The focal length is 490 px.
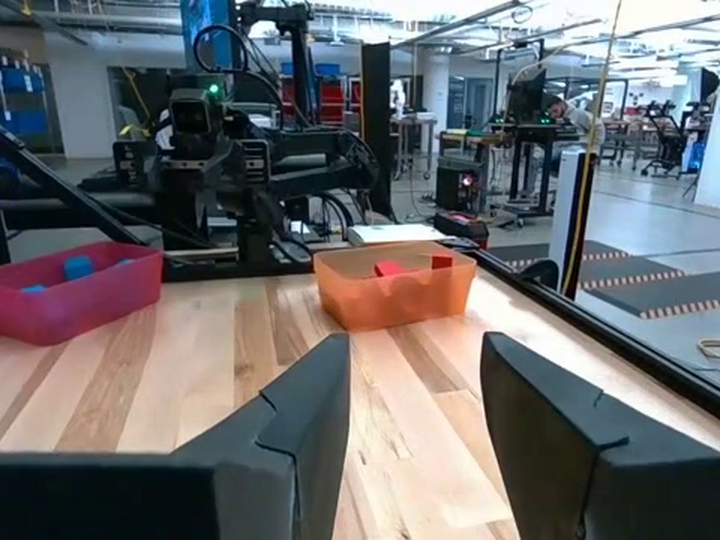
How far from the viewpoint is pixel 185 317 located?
0.583 metres

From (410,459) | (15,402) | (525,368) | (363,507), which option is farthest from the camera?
(15,402)

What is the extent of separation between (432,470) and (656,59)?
5.627 metres

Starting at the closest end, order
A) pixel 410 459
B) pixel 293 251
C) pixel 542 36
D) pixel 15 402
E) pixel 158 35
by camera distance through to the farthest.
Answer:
pixel 410 459 → pixel 15 402 → pixel 293 251 → pixel 158 35 → pixel 542 36

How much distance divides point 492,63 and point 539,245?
1.819m

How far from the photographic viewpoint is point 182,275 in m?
0.719

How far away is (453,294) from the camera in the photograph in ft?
2.037

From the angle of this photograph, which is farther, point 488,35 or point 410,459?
point 488,35

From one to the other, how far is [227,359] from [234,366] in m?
0.020

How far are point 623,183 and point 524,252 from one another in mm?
2192

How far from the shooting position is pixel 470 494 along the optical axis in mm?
322

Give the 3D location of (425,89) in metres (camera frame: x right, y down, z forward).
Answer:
(0.615, -1.704, 4.574)

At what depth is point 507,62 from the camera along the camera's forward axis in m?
4.598

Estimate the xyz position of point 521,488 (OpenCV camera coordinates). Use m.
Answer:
(0.027, 0.037, 0.081)

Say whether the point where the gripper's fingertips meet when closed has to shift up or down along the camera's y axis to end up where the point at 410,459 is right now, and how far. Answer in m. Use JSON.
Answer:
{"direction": "down", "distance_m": 0.120}

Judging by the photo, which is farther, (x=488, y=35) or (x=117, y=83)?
(x=488, y=35)

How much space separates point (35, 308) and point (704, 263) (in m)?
4.339

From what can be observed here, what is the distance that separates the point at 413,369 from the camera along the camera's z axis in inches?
18.85

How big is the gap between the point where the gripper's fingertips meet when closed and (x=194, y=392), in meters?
0.370

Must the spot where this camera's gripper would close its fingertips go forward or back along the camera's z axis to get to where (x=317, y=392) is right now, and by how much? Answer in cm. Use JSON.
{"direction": "back", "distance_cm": 3.3}

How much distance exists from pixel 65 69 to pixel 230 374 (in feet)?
13.768

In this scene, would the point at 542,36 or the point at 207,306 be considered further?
the point at 542,36

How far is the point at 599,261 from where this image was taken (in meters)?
3.808

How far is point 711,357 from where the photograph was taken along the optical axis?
243.3 cm

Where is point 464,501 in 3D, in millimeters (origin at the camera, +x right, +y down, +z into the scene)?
(68, 152, 317)

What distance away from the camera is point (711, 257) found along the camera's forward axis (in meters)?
3.794

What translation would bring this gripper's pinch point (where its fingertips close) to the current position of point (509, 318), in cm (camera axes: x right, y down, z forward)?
(17.4, 4.2, 49.4)
